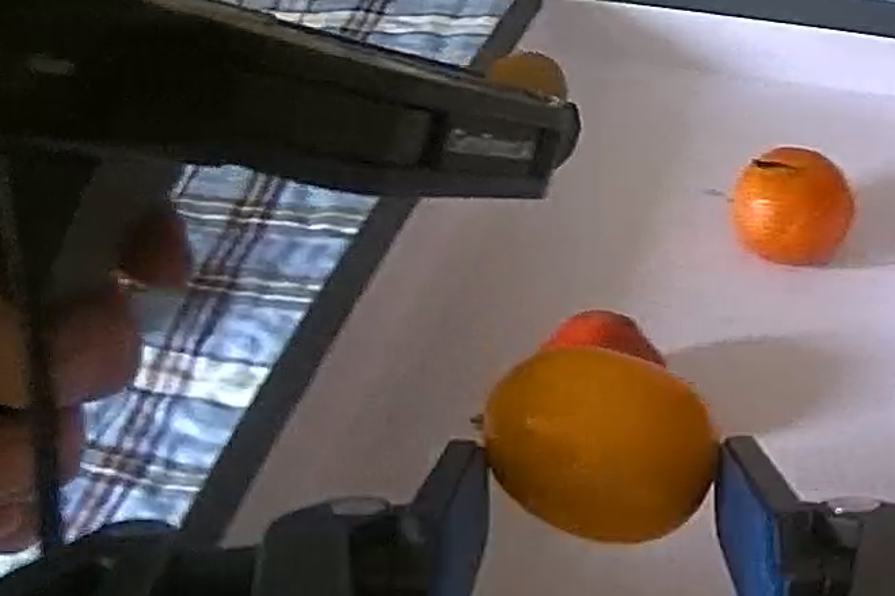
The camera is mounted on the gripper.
Input: Okay, the large orange fruit at (597, 439) versus the small orange fruit at (793, 207): which one's closer to the camera?
Output: Checking the large orange fruit at (597, 439) against the small orange fruit at (793, 207), the one with less depth is the large orange fruit.
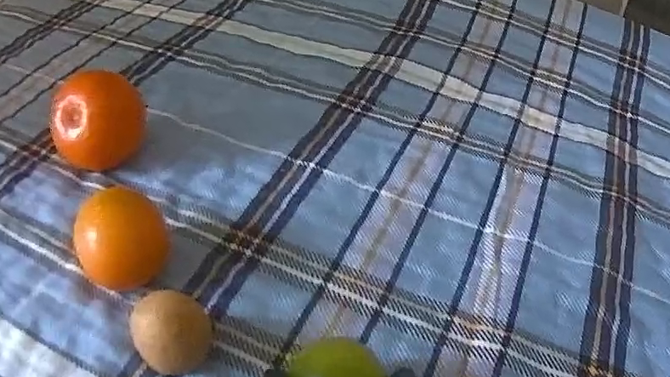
Input: Okay, the small brown fruit at (171, 327) versus the blue plaid cloth at (459, 169): which one's closer to the camera?
Output: Checking the small brown fruit at (171, 327) against the blue plaid cloth at (459, 169), the one with less depth is the small brown fruit.
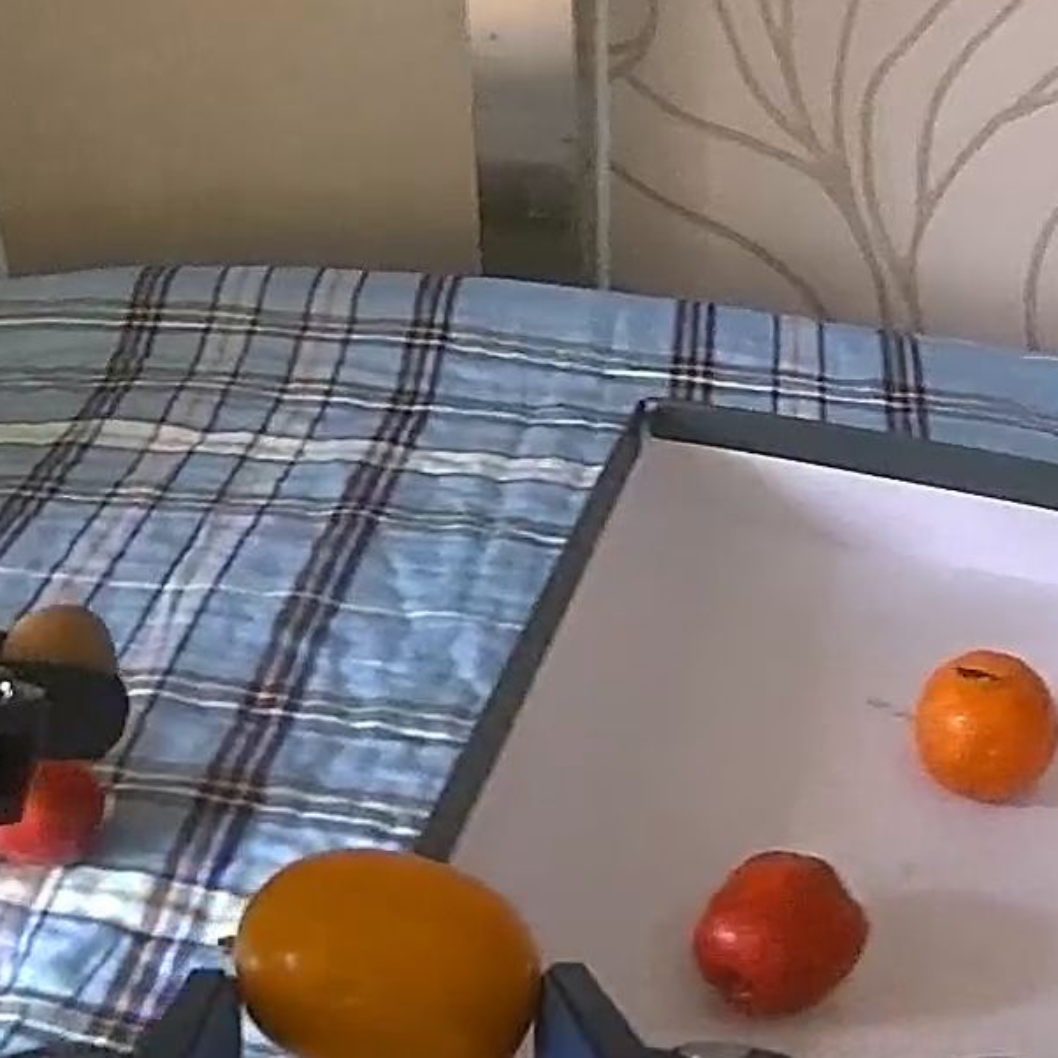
Input: Okay, the small orange fruit at (392, 976) versus the red fruit at (782, 928): which one's closer to the camera?
Output: Checking the small orange fruit at (392, 976) against the red fruit at (782, 928), the one with less depth is the small orange fruit.
